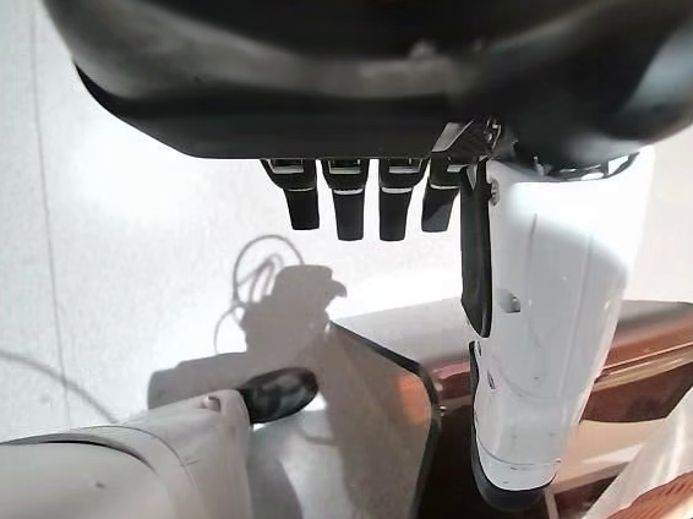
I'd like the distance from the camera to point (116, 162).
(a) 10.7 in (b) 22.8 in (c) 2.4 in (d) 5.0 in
(b)
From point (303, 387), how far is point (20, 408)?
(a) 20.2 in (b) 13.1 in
(b)
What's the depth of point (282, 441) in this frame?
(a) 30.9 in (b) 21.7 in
(b)
